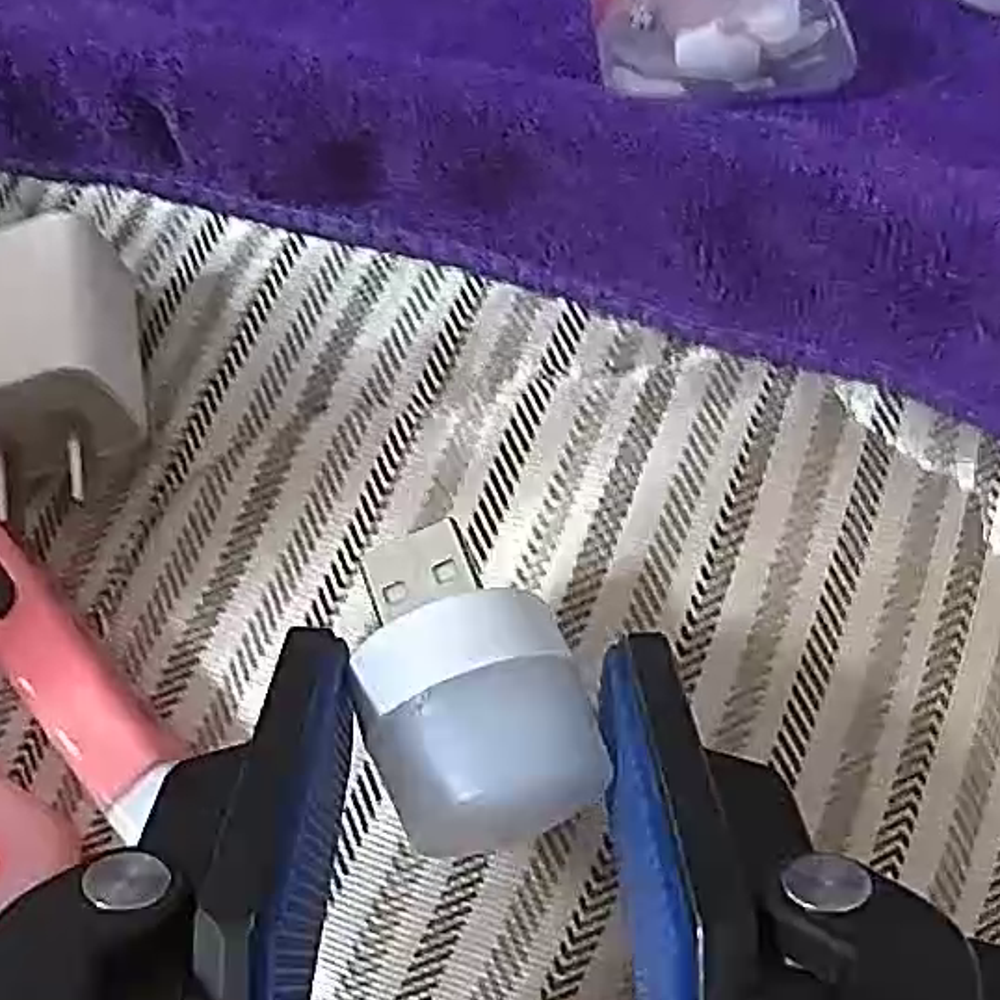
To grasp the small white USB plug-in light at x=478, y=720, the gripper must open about 2.3 cm.
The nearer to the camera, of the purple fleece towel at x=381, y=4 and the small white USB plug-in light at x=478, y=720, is the small white USB plug-in light.
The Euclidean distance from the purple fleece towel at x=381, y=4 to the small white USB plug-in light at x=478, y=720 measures 13.7 cm.
